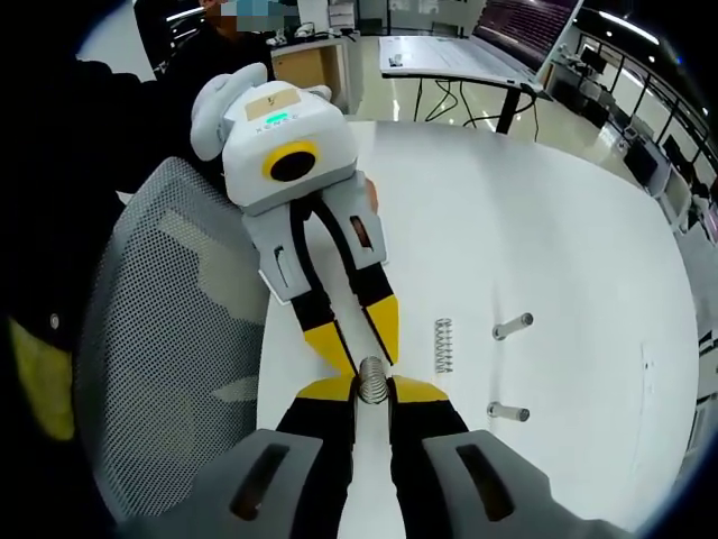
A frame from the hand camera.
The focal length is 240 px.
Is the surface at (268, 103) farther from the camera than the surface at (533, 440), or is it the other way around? The surface at (533, 440).
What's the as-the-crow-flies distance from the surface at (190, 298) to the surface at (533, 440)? Approx. 37.7 centimeters.
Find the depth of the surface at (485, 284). Approx. 24.0 centimeters.
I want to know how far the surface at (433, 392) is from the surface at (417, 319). Approx. 14.3 centimeters.
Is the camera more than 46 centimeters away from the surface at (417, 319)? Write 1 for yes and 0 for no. 0
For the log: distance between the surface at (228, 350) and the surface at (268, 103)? Approx. 23.0 centimeters.
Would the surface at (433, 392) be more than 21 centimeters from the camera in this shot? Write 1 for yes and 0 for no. 0
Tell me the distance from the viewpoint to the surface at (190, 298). Approx. 17.7 centimeters.
